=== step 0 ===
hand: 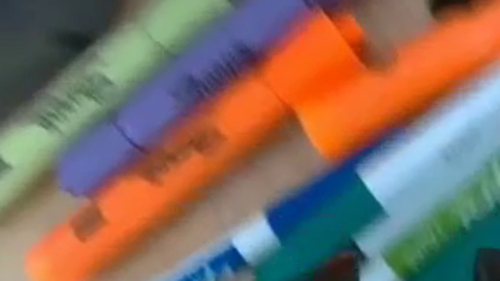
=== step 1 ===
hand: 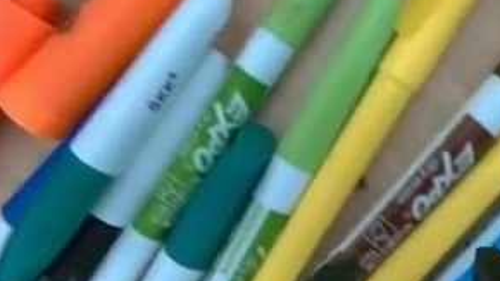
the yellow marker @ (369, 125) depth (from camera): 13.4cm
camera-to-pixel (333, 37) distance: 14.6cm
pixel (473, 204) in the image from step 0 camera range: 13.2cm
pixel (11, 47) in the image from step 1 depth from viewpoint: 15.0cm
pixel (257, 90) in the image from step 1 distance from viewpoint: 14.2cm
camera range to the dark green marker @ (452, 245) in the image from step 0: 13.4cm
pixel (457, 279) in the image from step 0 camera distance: 13.2cm
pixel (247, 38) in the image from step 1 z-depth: 15.3cm
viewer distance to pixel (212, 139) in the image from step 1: 14.3cm
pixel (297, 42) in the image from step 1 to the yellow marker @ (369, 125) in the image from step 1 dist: 2.8cm
